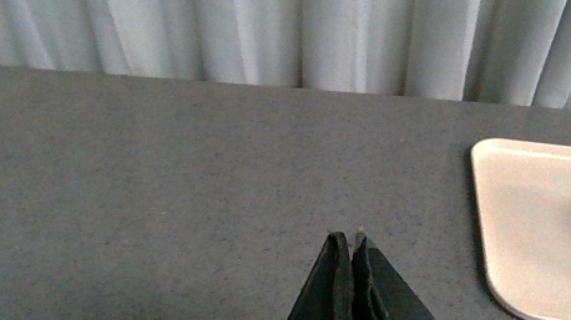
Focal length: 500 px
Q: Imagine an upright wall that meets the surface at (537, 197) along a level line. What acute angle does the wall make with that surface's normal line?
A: ~1 deg
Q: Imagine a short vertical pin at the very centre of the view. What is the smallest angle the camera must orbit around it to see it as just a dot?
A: ~56 deg
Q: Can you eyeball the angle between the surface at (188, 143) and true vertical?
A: ~90 deg
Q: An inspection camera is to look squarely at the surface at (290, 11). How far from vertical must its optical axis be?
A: ~83 deg
